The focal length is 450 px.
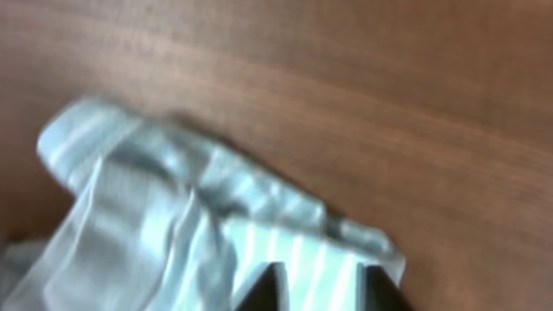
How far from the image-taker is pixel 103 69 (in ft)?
0.733

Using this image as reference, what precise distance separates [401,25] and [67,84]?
16.3 centimetres

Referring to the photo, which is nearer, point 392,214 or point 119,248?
point 119,248

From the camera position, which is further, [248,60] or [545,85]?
[248,60]

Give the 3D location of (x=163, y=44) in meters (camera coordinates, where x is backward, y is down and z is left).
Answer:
(-0.215, -0.053, 0.053)

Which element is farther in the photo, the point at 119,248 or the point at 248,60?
the point at 248,60

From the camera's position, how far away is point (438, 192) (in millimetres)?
182

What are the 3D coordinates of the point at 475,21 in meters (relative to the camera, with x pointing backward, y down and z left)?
(-0.176, -0.057, -0.084)

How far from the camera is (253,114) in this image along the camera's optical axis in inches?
8.00

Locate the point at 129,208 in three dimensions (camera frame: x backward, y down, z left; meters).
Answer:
(-0.165, 0.018, 0.051)

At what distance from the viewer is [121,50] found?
0.724ft

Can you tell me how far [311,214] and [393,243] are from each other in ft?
0.122

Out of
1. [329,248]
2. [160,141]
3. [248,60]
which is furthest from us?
[248,60]

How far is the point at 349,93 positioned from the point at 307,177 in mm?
41

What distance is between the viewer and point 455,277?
0.593ft

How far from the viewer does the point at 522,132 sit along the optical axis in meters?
0.172

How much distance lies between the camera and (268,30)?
20.1cm

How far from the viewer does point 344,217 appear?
0.633 ft

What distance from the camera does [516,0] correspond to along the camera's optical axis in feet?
0.562

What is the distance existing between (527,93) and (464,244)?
0.223ft

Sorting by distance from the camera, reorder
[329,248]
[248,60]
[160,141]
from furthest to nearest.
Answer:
[248,60]
[160,141]
[329,248]

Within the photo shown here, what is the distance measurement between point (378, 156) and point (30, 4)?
7.45 inches
